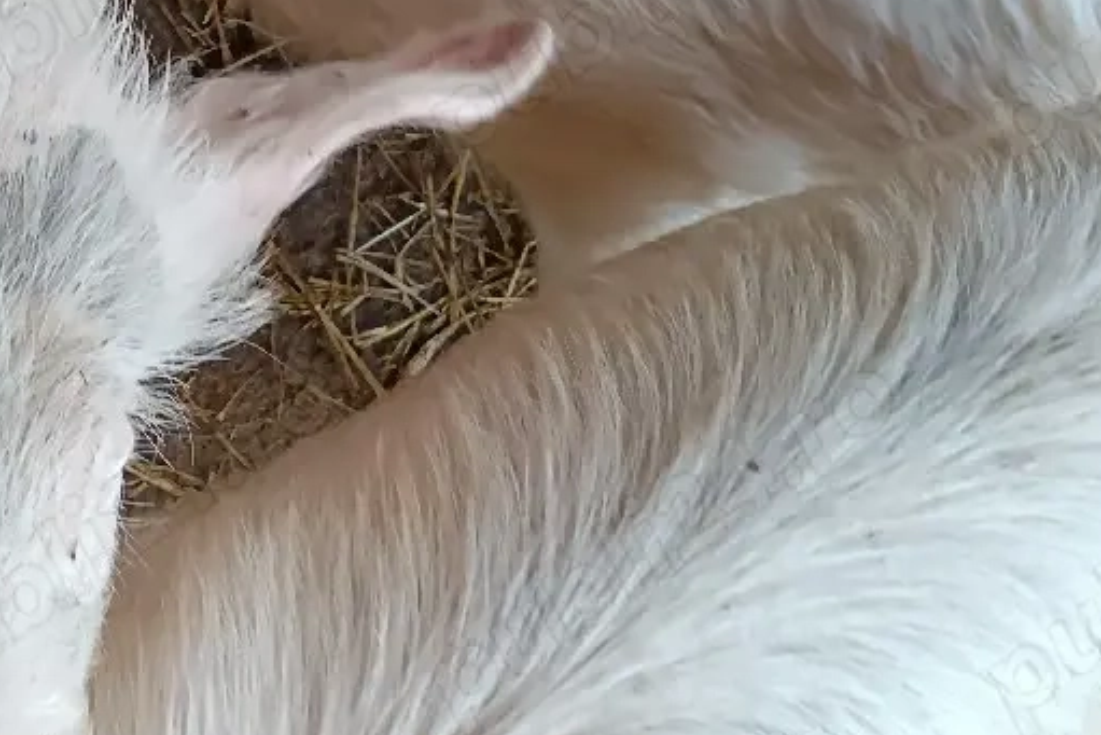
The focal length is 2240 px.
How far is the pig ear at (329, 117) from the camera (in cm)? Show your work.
Edge pixels: (207, 189), (529, 23)
Real size: about 10.4 cm
Size in pixels = sqrt((529 - 207)^2 + (189 - 23)^2) = 362 px
Distance from the camera = focal length * real size / size in pixels = 2240 * 10.4 / 362 = 64.4 cm
